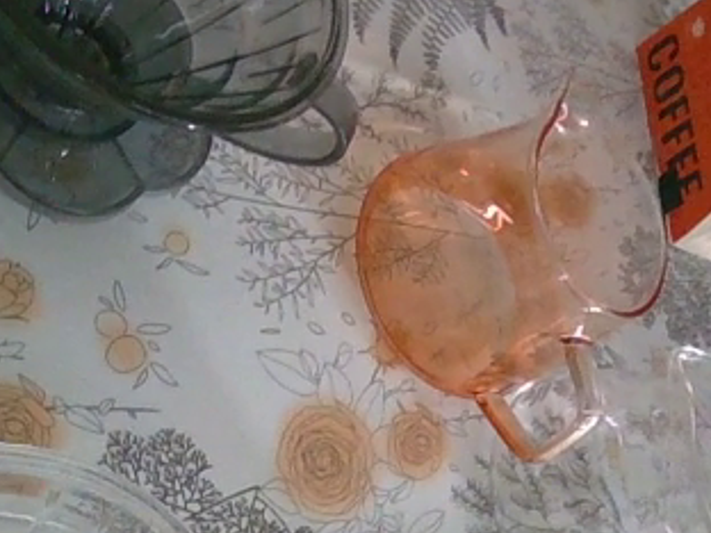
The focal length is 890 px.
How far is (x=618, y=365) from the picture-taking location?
1.395ft

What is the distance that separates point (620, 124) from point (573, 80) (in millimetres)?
44

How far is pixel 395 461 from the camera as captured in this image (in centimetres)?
32.7

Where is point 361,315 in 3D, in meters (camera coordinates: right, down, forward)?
(0.003, 0.019, 0.339)

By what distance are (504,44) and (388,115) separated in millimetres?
99

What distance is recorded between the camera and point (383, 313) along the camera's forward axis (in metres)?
0.34

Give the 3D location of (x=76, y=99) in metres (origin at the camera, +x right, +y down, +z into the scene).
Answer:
(-0.079, -0.047, 0.273)

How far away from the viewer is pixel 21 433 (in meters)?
0.25

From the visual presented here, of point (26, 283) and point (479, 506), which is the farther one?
point (479, 506)

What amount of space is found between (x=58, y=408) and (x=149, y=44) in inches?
4.41

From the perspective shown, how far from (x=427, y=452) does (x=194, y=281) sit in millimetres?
109

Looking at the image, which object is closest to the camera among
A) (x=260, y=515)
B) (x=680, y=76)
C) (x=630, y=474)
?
(x=260, y=515)

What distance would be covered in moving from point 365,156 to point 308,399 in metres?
0.11

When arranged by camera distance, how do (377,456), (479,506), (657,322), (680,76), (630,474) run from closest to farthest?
(377,456)
(479,506)
(630,474)
(657,322)
(680,76)

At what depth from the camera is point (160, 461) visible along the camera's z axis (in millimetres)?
275

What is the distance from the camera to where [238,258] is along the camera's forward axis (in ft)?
1.03

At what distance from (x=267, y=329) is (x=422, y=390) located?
0.07 m

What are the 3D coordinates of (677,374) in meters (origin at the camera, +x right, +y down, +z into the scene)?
(0.171, 0.057, 0.452)

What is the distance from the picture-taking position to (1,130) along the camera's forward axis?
26.9cm

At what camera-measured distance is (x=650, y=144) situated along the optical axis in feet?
1.66

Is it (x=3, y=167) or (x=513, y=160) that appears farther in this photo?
(x=513, y=160)

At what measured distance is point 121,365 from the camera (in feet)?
0.91

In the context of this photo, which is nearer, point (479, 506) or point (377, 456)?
point (377, 456)
